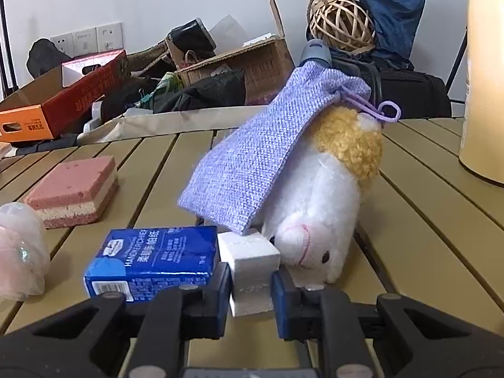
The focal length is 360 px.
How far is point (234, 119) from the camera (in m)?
0.583
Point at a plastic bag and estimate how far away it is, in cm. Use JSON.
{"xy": [8, 249], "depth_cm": 17.9}
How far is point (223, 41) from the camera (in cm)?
92.2
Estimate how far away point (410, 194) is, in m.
0.302
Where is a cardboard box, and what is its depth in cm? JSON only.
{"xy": [266, 63], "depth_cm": 68.7}
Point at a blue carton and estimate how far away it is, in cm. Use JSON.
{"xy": [137, 262], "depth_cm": 18.9}
